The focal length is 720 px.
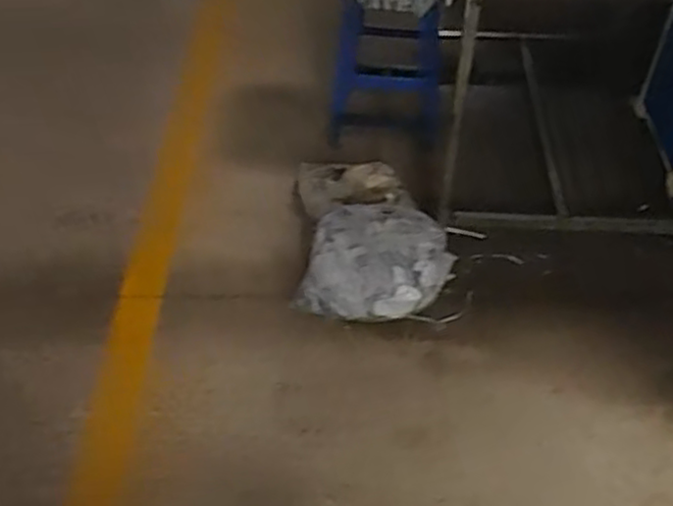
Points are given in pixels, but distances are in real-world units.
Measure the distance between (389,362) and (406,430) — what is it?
0.615 ft

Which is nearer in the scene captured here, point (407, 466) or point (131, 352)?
point (407, 466)

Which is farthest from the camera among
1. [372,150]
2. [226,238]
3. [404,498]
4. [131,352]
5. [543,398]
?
[372,150]

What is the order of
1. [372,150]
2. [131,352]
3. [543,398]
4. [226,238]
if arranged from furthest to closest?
1. [372,150]
2. [226,238]
3. [131,352]
4. [543,398]

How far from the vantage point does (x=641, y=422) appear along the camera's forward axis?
1657 mm

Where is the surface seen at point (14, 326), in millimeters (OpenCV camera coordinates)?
(-861, 199, 1967)

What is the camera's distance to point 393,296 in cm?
174.8

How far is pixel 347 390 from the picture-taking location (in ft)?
5.59

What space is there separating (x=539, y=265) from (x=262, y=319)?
0.77 m

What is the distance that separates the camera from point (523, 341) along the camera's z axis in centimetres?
180.0

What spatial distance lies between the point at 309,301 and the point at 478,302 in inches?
17.91

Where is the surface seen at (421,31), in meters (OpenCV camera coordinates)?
(0.269, -0.691, 2.251)

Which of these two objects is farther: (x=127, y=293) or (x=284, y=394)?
(x=127, y=293)

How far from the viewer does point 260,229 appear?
213.1 cm

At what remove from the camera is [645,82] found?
246.2cm

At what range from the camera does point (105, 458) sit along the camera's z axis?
63.98 inches

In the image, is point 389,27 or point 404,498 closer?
point 404,498

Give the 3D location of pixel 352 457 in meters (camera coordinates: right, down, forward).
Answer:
(0.038, 0.462, 1.607)

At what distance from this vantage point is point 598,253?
1.96 m

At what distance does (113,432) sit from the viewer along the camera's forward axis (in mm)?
1681

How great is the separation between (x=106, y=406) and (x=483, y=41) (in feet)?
5.98

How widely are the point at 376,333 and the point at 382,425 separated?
0.26 metres

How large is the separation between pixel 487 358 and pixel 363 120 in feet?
3.16
